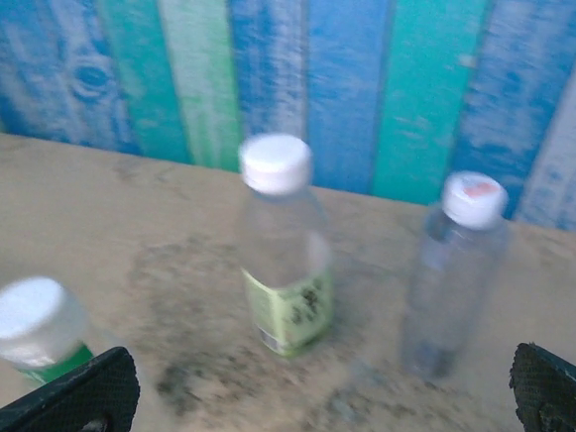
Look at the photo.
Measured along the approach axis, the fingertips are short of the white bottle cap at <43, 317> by 0.076 m.
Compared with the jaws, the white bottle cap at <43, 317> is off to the left.
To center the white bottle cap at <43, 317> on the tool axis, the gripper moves 0.136 m to the left and 0.049 m down.
